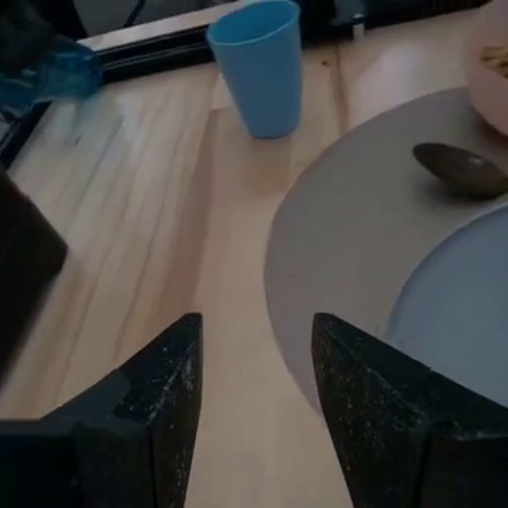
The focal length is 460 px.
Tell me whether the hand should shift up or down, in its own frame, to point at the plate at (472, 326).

Down

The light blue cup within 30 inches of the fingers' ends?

Yes

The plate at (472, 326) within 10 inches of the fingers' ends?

Yes

